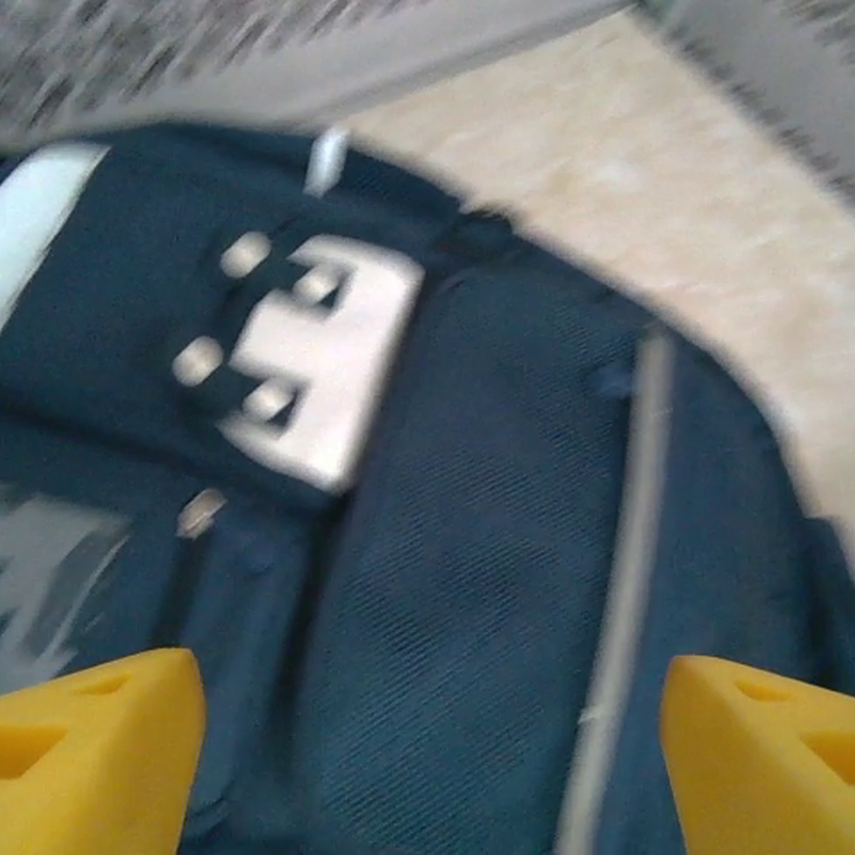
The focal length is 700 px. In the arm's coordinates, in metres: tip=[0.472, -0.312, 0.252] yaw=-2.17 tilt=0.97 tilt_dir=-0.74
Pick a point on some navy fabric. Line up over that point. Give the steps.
Navy fabric: pixel (392, 633)
Spot straight below the gripper: (333, 762)
Offset right in the picture ≈ 0.018 m
Offset up in the picture ≈ 0.043 m
Picture right, in the arm's axes = (cos(yaw), sin(yaw)) = (cos(-2.17), sin(-2.17)) = (-0.564, -0.826)
Picture up, in the arm's axes = (-sin(yaw), cos(yaw)) = (0.826, -0.564)
Move = offset right * picture right + offset up * picture up = 0.018 * (-0.564, -0.826) + 0.043 * (0.826, -0.564) = (0.025, -0.039) m
New position = tip + move = (0.472, -0.312) + (0.025, -0.039) = (0.497, -0.351) m
Distance to move = sqrt(0.025^2 + (-0.039)^2) = 0.046 m
Already lined up (within 0.02 m)? 0.046 >= 0.02, so no
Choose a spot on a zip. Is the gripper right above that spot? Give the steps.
Zip: pixel (649, 428)
Spot straight below the gripper: (333, 762)
Offset right in the picture ≈ 0.124 m
Offset up in the picture ≈ 0.132 m
Picture right, in the arm's axes = (cos(yaw), sin(yaw)) = (cos(-2.17), sin(-2.17)) = (-0.564, -0.826)
Picture up, in the arm's axes = (-sin(yaw), cos(yaw)) = (0.826, -0.564)
Move = offset right * picture right + offset up * picture up = 0.124 * (-0.564, -0.826) + 0.132 * (0.826, -0.564) = (0.039, -0.177) m
New position = tip + move = (0.472, -0.312) + (0.039, -0.177) = (0.511, -0.489) m
Distance to move = sqrt(0.039^2 + (-0.177)^2) = 0.181 m
Lined up (within 0.02 m)? 0.181 >= 0.02, so no
